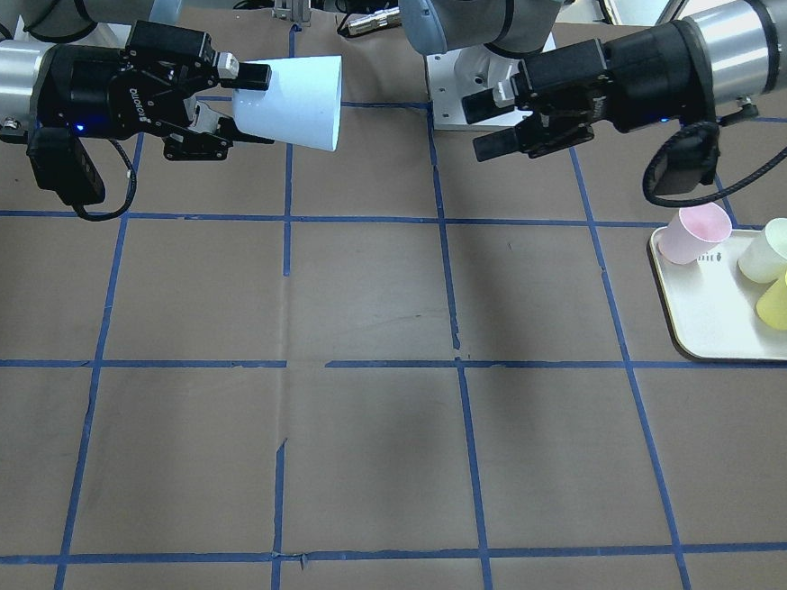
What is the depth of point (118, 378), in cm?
83.2
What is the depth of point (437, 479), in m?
0.787
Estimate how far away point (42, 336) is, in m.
0.859
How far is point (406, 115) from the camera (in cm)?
108.8
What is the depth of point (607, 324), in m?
0.903
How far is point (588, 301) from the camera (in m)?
0.919
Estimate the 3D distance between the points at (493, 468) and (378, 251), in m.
0.346
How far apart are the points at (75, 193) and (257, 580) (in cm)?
48.3
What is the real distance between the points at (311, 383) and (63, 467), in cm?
32.2
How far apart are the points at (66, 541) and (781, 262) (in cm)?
100.8
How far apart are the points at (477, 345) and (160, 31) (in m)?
0.593
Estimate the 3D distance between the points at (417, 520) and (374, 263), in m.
0.361
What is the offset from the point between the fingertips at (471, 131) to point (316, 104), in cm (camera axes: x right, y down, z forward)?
-13.1, -1.3, -3.6
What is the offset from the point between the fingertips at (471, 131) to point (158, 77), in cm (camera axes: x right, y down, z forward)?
-25.7, -3.6, -3.6
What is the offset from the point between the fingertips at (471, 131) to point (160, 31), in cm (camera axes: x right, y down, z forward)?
-24.8, -6.2, -6.0
